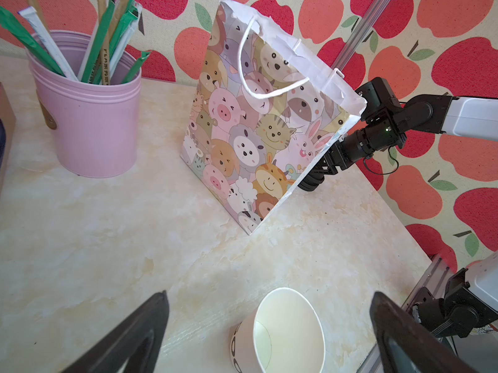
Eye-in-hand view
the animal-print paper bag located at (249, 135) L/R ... left
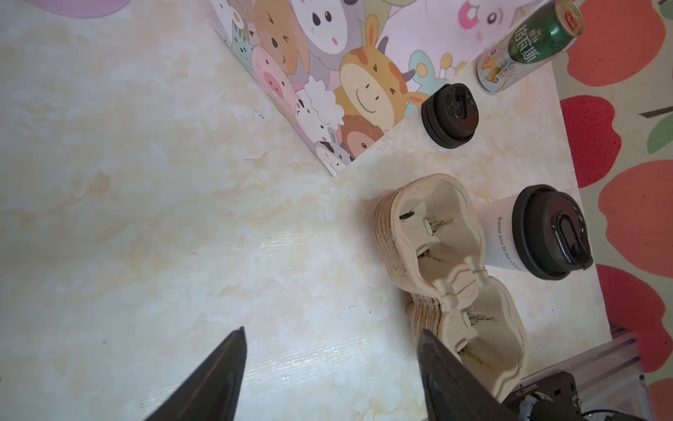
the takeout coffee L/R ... right
